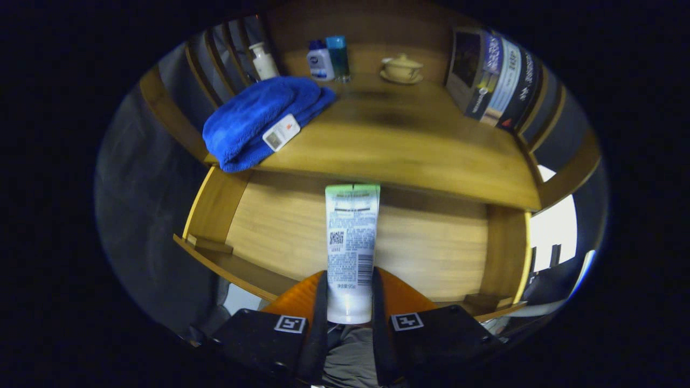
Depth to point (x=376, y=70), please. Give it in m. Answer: Close to 0.356 m.
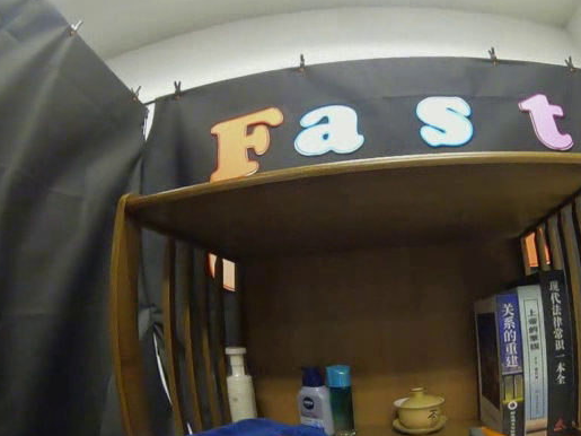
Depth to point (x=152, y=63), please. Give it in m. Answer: Close to 1.869 m.
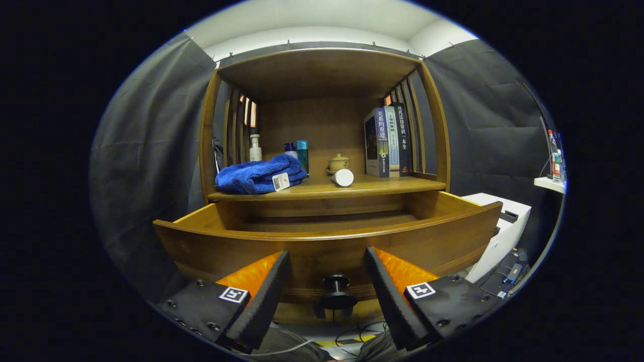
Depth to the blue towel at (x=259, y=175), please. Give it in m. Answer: Close to 0.306 m.
